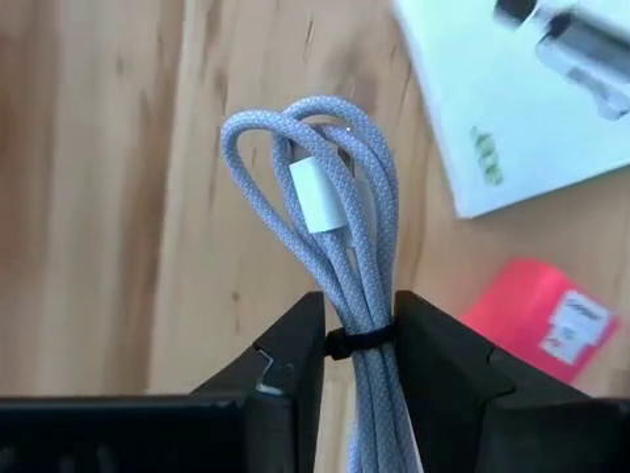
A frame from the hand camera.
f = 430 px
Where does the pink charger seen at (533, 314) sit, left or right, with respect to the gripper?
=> Right, I think.
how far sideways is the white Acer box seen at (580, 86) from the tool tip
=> Roughly 7.5 centimetres right for the white Acer box seen at (580, 86).
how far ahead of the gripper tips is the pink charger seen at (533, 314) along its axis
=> It's 2.1 centimetres.
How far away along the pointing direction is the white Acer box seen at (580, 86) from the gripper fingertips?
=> 5.5 centimetres from the fingertips.
